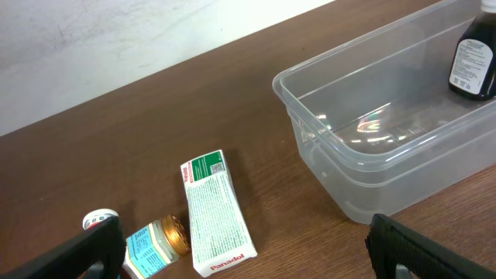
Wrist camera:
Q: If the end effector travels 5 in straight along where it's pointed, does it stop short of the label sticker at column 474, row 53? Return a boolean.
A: True
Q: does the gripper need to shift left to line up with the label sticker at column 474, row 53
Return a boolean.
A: False
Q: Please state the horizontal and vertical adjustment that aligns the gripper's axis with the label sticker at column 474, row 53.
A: Right by 8.8 in, then up by 1.6 in
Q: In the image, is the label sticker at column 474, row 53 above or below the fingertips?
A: Above
